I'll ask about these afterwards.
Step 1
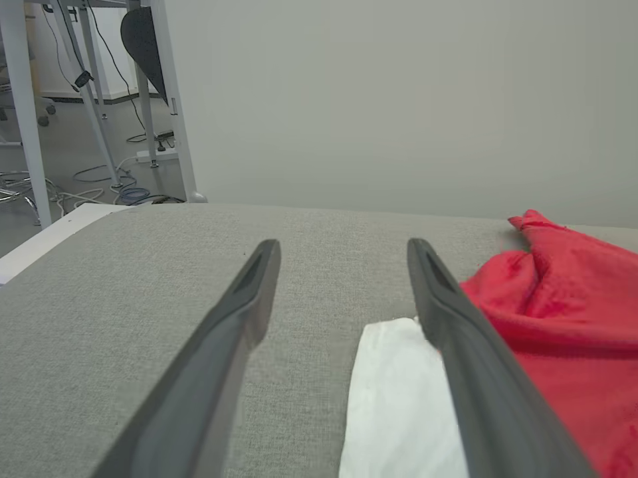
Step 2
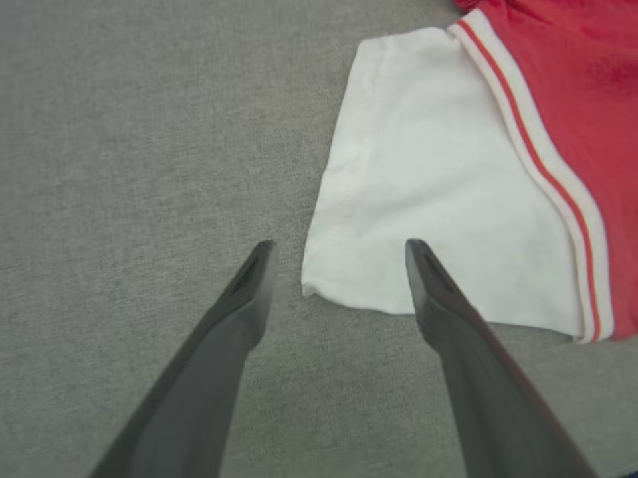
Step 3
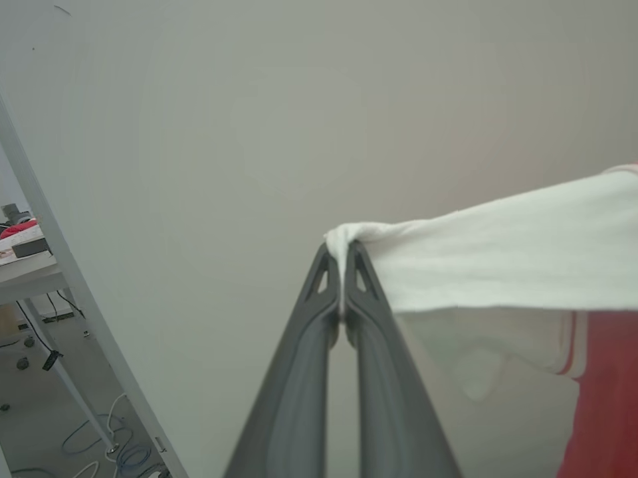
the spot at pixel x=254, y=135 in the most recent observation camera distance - 355 mm
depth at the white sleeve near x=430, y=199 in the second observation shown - 144 mm
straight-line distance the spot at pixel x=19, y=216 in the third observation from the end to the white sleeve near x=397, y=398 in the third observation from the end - 1449 mm
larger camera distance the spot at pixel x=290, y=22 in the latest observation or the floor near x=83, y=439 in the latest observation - the floor near x=83, y=439 in the latest observation
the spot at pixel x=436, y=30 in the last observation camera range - 328 mm
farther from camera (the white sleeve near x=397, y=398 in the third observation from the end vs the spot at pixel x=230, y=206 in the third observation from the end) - the spot at pixel x=230, y=206 in the third observation from the end
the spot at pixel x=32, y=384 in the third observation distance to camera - 1600 mm
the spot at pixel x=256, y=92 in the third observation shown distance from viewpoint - 340 mm
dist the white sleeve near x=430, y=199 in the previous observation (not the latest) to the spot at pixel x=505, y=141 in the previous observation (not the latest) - 47 mm
